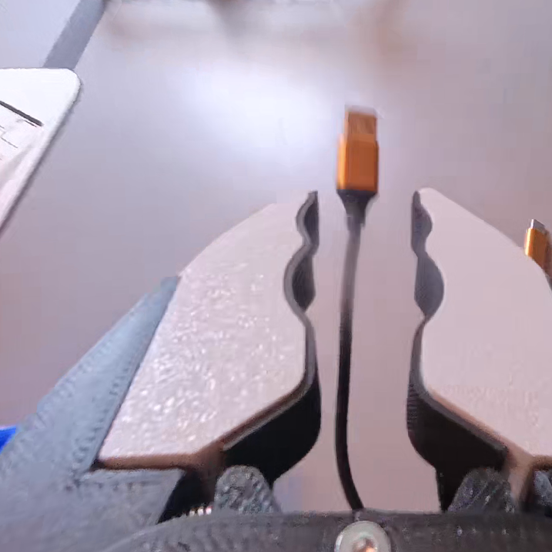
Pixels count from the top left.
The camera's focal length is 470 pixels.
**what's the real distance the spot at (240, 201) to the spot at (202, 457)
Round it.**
26 centimeters

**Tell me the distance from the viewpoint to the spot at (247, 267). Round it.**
10 centimeters

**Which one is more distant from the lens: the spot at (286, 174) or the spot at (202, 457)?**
The spot at (286, 174)

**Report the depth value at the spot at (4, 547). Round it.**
6 centimeters

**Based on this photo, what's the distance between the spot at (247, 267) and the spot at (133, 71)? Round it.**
38 centimeters

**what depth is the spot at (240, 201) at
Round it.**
31 centimeters

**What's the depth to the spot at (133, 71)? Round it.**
42 centimeters

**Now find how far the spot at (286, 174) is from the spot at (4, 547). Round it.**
26 centimeters

